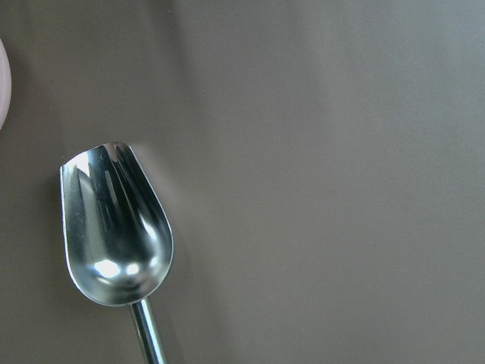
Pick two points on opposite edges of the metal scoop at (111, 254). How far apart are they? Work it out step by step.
True size ~ 10.1 cm
Opposite edges: (65, 258), (173, 250)
Apparent size = sqrt((173 - 65)**2 + (258 - 250)**2) = 108 px
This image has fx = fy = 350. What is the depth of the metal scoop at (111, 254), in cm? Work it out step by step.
Distance = focal length * true size / apparent size = 350 * 10.1 / 108 = 32.7 cm
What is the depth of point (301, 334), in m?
0.36
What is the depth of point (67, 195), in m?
0.33
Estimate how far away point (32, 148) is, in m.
0.35
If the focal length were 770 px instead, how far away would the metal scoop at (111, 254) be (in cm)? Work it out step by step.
Distance = focal length * true size / apparent size = 770 * 10.1 / 108 = 72.0 cm
